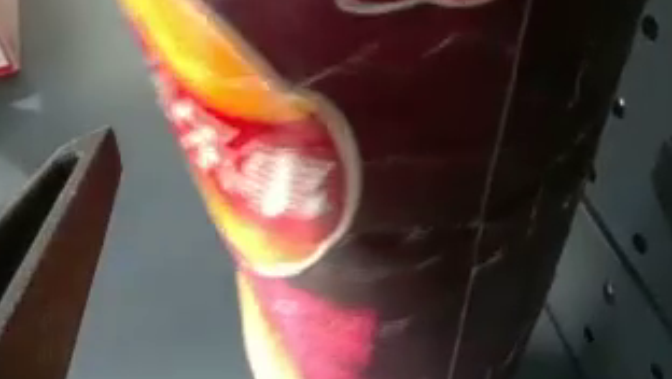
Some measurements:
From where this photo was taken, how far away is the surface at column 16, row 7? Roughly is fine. 37 cm
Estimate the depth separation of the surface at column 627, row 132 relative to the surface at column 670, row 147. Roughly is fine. 6 cm
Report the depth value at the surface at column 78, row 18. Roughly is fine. 37 cm
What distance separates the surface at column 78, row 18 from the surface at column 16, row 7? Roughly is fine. 3 cm
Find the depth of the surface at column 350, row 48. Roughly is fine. 7 cm
